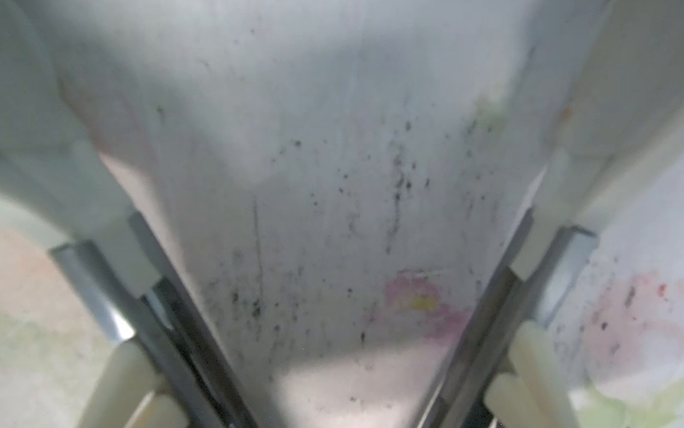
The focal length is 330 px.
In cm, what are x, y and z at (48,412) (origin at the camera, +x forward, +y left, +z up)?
(8.8, 7.9, -5.0)

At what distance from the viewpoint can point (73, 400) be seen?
0.088m

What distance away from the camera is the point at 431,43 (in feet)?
0.240

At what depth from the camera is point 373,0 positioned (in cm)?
7.1

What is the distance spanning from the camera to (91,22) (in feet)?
0.229

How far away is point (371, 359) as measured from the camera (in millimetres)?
89

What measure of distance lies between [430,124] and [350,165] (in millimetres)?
20

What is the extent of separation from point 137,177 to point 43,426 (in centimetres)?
7.3

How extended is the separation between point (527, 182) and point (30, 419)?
14.3 cm

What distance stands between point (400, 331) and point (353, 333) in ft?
0.042

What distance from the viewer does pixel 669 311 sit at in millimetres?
91

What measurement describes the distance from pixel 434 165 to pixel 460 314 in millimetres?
39

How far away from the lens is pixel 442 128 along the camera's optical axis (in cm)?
7.7

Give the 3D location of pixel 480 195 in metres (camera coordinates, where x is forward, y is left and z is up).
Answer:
(0.081, -0.034, 0.004)

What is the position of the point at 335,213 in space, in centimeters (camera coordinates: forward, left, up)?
(8.0, 0.1, 0.0)

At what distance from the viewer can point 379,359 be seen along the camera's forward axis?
89mm

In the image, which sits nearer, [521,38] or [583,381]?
[521,38]

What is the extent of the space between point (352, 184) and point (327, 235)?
0.043ft

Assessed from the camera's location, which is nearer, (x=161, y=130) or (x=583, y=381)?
(x=161, y=130)

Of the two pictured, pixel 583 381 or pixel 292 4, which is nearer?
pixel 292 4

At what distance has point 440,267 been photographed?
0.084 m
